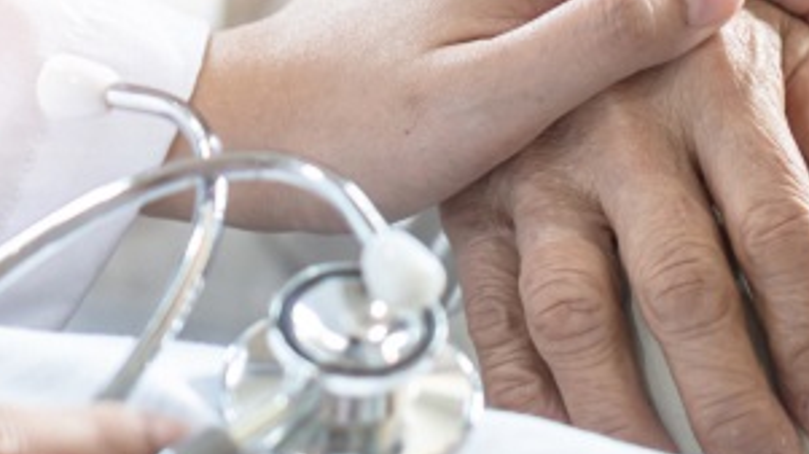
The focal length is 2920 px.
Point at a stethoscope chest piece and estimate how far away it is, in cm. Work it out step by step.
Location: (350, 385)
Edge pixels: (232, 350), (477, 417)
Span in the image = √((477 − 232)² + (417 − 350)²) = 254 px
Real span ≈ 4.6 cm
Distance = focal length × real span / span in the image = 2920 × 4.6 / 254 = 52.9 cm
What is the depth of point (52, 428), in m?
0.515
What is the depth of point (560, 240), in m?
0.628
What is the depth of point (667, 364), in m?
0.615
